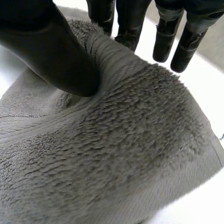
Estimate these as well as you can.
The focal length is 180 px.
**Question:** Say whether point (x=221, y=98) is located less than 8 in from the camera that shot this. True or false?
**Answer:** false

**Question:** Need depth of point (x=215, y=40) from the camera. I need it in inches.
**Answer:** 24.7 in

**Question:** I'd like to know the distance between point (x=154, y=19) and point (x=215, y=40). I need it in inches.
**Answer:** 10.1 in

